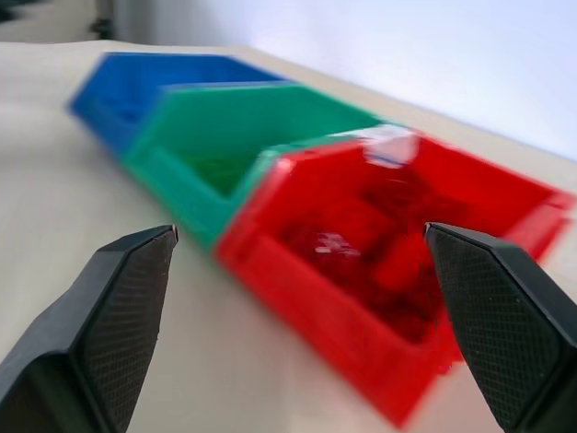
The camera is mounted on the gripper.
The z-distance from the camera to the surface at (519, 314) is 6 centimeters.
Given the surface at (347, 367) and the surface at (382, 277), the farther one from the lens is the surface at (382, 277).
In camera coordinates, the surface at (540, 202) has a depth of 23 centimeters.
